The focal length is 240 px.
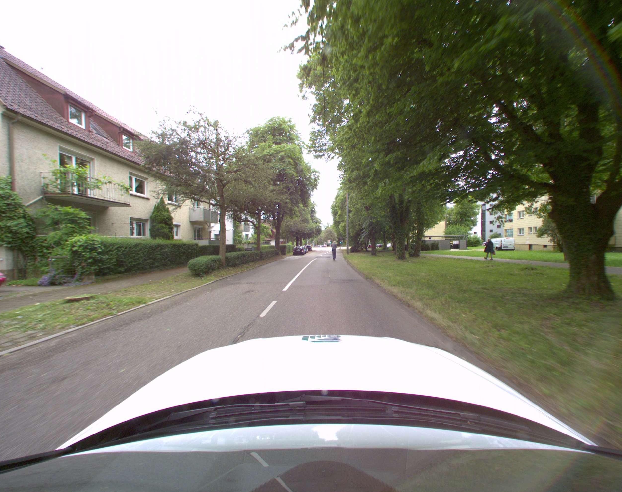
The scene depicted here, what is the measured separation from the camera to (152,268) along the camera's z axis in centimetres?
1362

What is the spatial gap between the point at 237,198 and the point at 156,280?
6.41 m

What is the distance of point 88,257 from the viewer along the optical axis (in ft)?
31.2

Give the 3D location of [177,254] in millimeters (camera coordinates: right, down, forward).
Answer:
(-8697, 531, 15974)

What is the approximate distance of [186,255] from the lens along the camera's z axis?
16.8 meters

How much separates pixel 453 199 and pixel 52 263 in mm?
14071

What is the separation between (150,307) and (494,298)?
8796 mm

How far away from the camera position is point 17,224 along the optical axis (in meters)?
9.66

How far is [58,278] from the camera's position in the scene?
9464 millimetres

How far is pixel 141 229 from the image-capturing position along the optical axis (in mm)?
18521

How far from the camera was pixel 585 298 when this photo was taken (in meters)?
5.46

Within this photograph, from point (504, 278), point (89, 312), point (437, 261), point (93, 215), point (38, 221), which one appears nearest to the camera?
point (89, 312)

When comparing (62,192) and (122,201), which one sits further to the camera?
(122,201)

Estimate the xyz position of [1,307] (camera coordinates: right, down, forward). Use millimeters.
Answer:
(-7641, 1494, 6201)

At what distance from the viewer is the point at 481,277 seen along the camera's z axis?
10085 millimetres

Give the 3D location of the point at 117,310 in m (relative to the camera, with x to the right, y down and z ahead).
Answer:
(-4.49, 1.49, 5.75)

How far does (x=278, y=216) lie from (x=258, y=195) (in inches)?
491

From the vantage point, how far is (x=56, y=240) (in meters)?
10.3

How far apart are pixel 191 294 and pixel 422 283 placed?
7.92m

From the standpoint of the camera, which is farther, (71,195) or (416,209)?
(416,209)

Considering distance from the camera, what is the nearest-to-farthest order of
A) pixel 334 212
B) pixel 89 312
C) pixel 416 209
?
pixel 89 312
pixel 416 209
pixel 334 212

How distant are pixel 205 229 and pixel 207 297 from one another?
20.8 m

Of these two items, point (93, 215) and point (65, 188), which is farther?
point (93, 215)
